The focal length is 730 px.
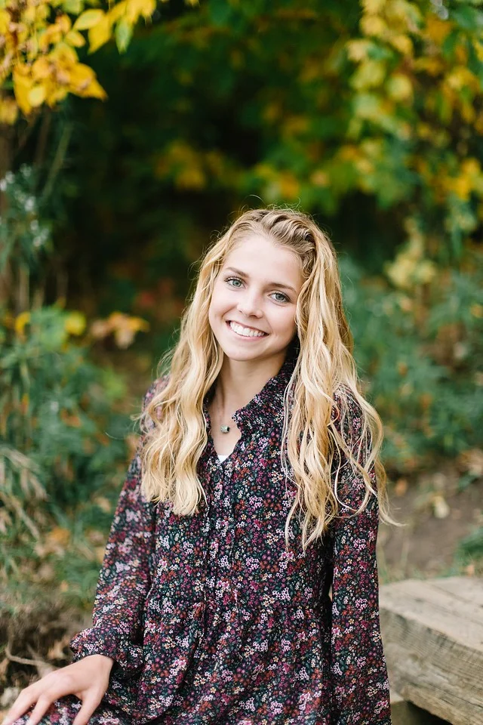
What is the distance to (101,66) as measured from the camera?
3760 millimetres

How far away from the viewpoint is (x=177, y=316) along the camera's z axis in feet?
19.2

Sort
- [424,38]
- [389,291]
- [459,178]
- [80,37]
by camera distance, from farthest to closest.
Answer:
[389,291], [459,178], [424,38], [80,37]

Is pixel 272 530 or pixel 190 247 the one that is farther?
pixel 190 247

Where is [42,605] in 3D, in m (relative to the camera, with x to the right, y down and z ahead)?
(-0.70, 0.85, 2.55)

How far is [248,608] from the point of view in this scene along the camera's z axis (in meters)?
1.80

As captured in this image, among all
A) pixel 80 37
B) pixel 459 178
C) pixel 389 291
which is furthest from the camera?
pixel 389 291

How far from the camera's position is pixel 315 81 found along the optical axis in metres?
4.47

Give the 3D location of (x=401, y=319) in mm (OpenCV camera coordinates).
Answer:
(996, -271, 4539)

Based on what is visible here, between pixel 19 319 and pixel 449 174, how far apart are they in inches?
105

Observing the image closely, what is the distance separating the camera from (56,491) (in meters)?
3.28

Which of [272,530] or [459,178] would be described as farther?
[459,178]

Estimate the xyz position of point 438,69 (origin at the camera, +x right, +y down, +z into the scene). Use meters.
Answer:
(0.95, -1.41, 3.50)

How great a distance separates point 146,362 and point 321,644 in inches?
151

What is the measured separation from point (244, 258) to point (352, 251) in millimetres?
4111

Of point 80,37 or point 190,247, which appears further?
point 190,247

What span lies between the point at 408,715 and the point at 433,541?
1.26m

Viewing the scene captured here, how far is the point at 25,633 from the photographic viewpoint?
243 centimetres

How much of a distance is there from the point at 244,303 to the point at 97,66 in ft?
8.11

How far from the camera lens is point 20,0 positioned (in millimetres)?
2307

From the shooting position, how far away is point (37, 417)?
3285 mm

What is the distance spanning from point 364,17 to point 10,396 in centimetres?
218

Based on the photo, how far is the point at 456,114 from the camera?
14.3 ft
